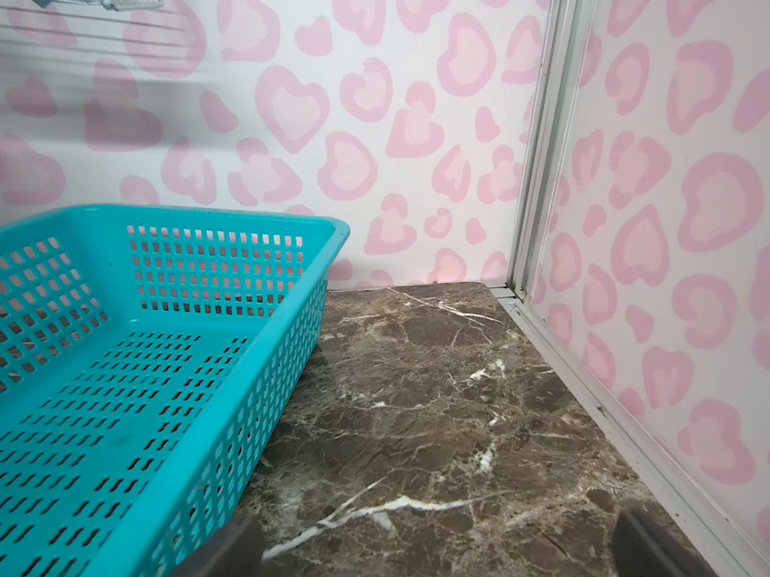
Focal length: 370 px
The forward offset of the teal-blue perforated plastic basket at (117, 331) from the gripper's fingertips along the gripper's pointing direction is 25.1 cm.
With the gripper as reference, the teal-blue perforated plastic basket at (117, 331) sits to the left.
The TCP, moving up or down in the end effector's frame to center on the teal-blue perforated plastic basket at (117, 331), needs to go 7.4 cm down.
